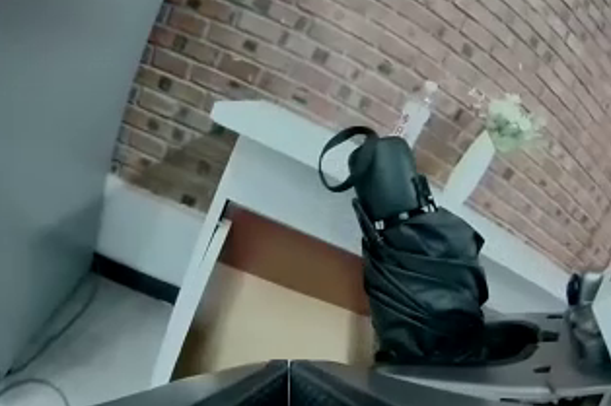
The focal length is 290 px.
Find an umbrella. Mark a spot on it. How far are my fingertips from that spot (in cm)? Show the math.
Where the fingertips would meet: at (302, 358), depth: about 11.0 cm
Umbrella: at (415, 259), depth: about 14.5 cm
Forward = object depth - fingertip depth = 14.5 - 11.0 = 3.5 cm
Right of the fingertips: about 6.1 cm
Down from the fingertips: about -3.5 cm
Straight-line distance = sqrt(forward^2 + right^2 + down^2) = sqrt(3.5^2 + 6.1^2 + (-3.5)^2) = 7.9 cm
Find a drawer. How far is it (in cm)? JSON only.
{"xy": [257, 305], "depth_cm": 39.9}
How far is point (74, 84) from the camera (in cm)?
43.2
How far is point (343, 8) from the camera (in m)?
0.65
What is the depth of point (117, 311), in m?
0.81
